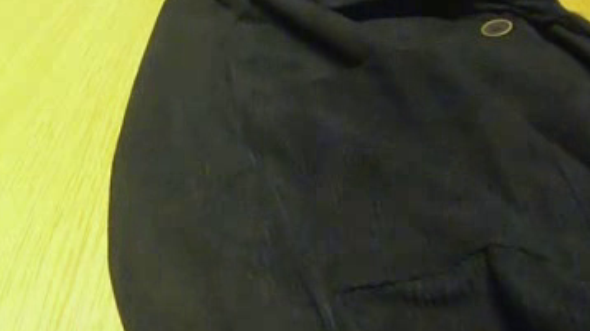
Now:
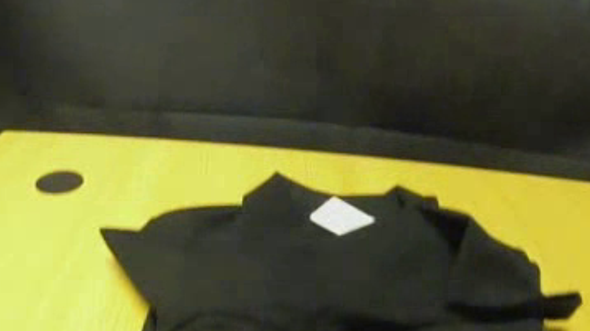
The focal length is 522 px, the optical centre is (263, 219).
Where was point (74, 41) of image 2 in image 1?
out of view
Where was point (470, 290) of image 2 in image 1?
out of view
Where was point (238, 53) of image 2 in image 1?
out of view
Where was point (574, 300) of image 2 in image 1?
out of view
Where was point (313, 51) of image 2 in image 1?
out of view
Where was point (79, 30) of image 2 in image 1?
out of view
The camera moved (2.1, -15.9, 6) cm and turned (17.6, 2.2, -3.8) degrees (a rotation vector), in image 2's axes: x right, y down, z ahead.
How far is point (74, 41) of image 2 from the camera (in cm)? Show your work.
In image 1: out of view, so can't triangulate
Depth ~ 73.3 cm
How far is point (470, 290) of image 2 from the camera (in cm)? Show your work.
In image 1: out of view, so can't triangulate
Depth ~ 30.9 cm
